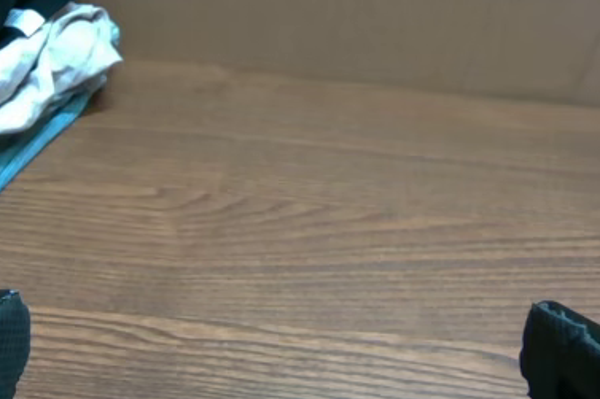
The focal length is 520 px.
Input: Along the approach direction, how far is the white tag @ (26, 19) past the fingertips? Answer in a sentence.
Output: To be level with the white tag @ (26, 19), the gripper must still advance 34.9 centimeters.
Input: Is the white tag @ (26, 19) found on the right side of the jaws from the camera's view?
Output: No
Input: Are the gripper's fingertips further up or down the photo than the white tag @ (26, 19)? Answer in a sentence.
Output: In the photo, the gripper's fingertips appear further down.
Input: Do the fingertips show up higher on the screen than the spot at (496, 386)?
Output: Yes.
